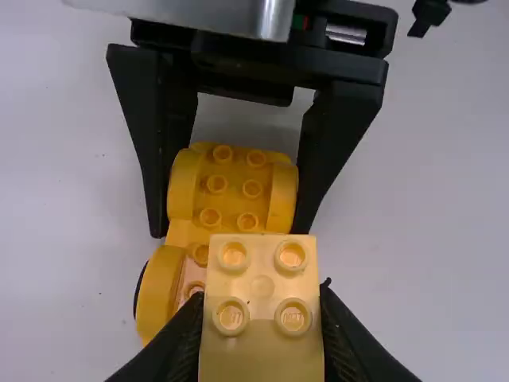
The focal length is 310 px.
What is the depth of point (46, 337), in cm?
13.2
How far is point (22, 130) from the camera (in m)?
0.18
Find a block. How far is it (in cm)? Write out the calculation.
Pixel: (262, 328)
Edge pixels: (204, 307), (319, 307)
Size in pixels = 319 − 204 = 115 px
Real size ≈ 3.1 cm
Depth = focal length × real size / size in pixels = 310 × 3.1 / 115 = 8.4 cm
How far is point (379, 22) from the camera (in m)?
0.11
